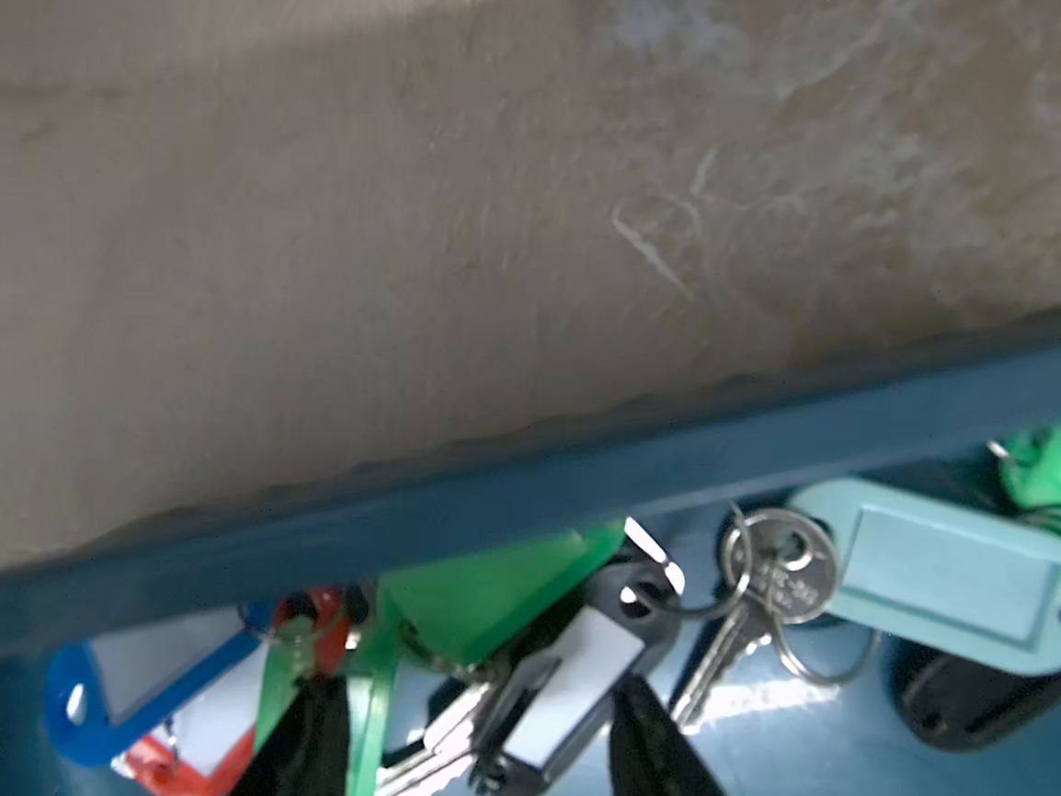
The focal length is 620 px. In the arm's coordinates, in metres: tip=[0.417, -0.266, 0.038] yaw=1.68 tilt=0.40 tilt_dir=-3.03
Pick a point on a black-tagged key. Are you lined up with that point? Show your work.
Black-tagged key: pixel (970, 704)
Where the gripper would land: (481, 669)
Error right in the picture ≈ 0.084 m
Error up in the picture ≈ -0.006 m
Picture right, in the arm's axes = (cos(yaw), sin(yaw)) = (cos(1.68), sin(1.68)) = (-0.109, 0.994)
Picture up, in the arm's axes = (-sin(yaw), cos(yaw)) = (-0.994, -0.109)
Move = error right · picture right + error up · picture up = 0.084 · (-0.109, 0.994) + (-0.006) · (-0.994, -0.109) = (-0.003, 0.084) m
Goal = tip + move = (0.417, -0.266) + (-0.003, 0.084) = (0.414, -0.182) m
Distance to move = √((-0.003)² + 0.084²) = 0.084 m
Lined up (within 0.02 m)? 0.084 ≥ 0.02, so no
